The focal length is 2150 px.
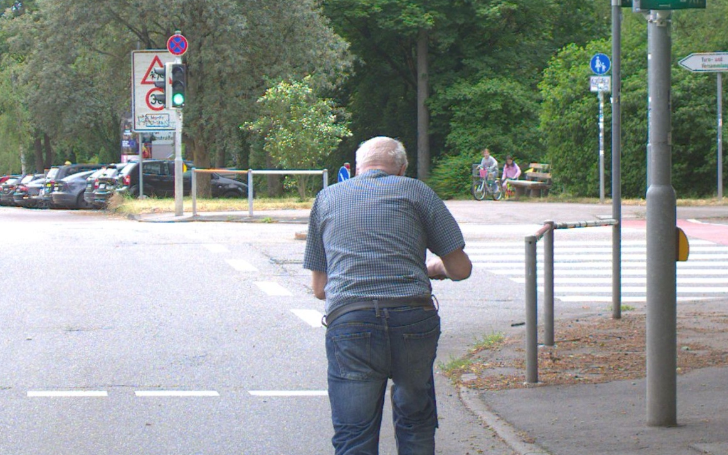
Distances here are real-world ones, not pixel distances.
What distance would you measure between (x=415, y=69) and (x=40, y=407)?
51030 millimetres

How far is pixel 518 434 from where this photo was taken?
39.4 ft

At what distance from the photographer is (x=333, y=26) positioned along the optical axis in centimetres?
5238

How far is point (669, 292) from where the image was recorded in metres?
22.7

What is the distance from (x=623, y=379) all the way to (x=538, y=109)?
150 feet

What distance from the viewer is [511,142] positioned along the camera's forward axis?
59367 millimetres

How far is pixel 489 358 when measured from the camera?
642 inches

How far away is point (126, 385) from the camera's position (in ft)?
46.3

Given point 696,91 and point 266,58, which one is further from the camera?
point 266,58

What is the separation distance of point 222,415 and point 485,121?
48.0 m

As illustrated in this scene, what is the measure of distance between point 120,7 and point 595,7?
1703 centimetres

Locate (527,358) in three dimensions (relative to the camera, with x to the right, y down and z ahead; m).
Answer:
(1.21, 0.97, 16.05)

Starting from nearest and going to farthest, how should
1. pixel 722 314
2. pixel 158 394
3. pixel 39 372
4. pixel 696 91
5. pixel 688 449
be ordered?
pixel 688 449
pixel 158 394
pixel 39 372
pixel 722 314
pixel 696 91

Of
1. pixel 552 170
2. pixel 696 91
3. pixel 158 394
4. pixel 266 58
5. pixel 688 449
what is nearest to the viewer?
pixel 688 449

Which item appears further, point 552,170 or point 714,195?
point 552,170

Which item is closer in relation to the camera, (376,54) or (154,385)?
(154,385)

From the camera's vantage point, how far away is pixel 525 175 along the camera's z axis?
55577 millimetres

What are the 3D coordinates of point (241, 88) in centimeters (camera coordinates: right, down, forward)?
(-297, -336, 5218)

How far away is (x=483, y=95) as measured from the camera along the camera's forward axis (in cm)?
6052

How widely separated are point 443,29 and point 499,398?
4818 cm

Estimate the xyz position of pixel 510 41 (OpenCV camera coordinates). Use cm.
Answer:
(423, -533, 6214)

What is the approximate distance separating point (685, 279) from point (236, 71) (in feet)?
88.7

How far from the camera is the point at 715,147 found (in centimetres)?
4319
